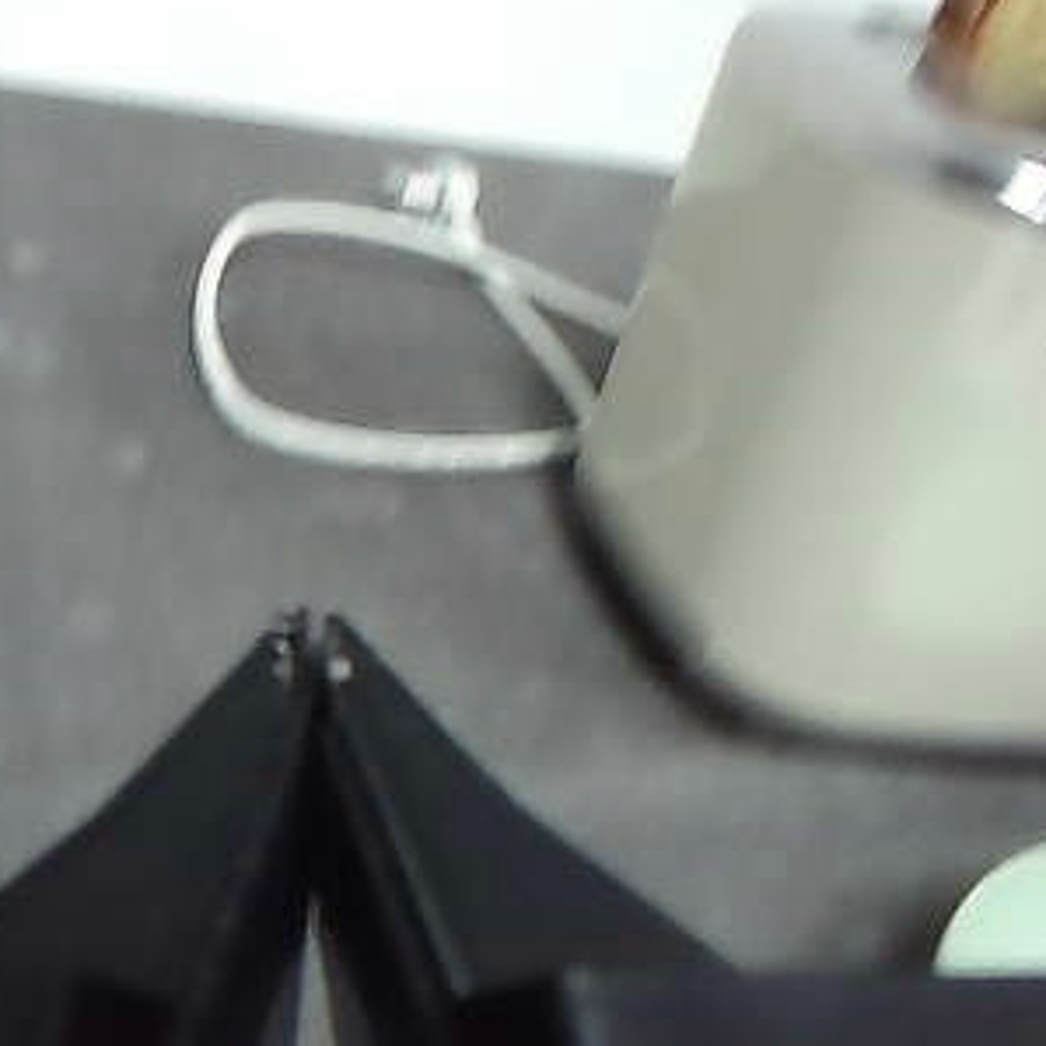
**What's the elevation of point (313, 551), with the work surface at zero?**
roughly 0.000 m

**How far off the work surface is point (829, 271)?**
roughly 0.140 m

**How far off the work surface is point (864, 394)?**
roughly 0.116 m

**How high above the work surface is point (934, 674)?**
roughly 0.038 m

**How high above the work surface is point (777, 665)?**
roughly 0.030 m

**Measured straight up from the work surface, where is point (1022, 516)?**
roughly 0.093 m

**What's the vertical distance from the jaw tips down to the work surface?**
roughly 0.195 m

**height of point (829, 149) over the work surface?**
roughly 0.167 m

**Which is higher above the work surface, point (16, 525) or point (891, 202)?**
point (891, 202)

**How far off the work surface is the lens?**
roughly 0.278 m

